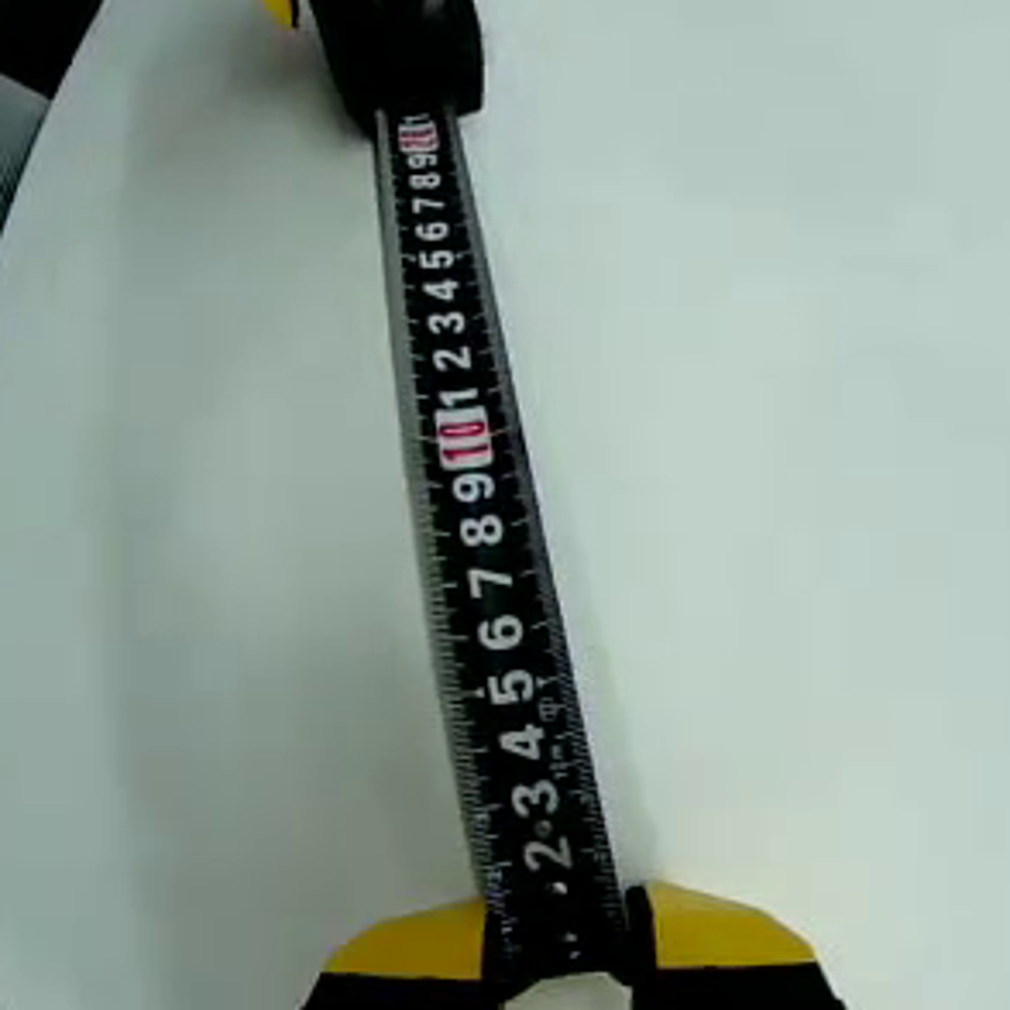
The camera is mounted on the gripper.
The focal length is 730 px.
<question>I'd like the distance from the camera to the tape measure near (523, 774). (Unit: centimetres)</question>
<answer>Roughly 11.8 centimetres</answer>
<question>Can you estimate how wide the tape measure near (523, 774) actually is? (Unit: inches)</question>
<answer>Roughly 0.9 inches</answer>
